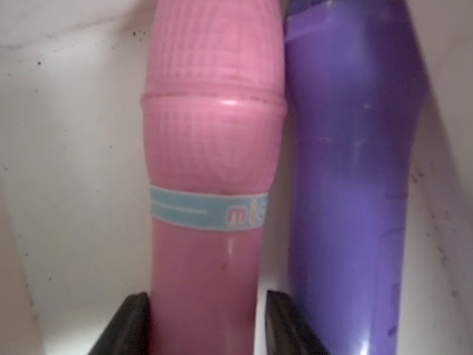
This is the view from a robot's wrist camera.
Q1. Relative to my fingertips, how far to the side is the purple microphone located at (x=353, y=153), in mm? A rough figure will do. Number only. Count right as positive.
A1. 39

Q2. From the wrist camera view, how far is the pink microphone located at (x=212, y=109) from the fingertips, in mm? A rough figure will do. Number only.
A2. 63

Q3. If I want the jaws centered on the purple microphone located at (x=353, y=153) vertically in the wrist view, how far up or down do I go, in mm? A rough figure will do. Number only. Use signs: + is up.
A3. 51

